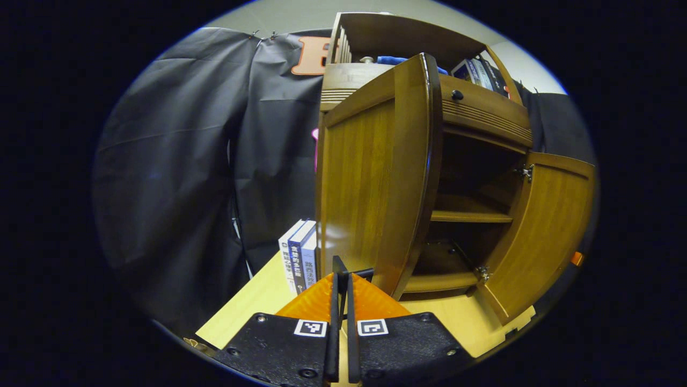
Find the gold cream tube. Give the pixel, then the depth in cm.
I can't tell, because I don't see any gold cream tube.
The bare wooden shelf near (470, 216) is how far from the camera?
Around 33.1 cm
Let me know the depth of the spot at (254, 273).
Around 70.3 cm
How far into the scene is the spot at (218, 219), counting from the camera?
Around 50.7 cm
Find a small dark round knob. Give the pixel, then the depth in cm.
(457, 95), 22.2 cm
Where in the image do you see the brown wooden double-door shoe cabinet, and how far from the camera (in cm)?
(472, 115), 23.9 cm
Estimate depth: the pale wooden tabletop near (251, 306).
Around 36.9 cm
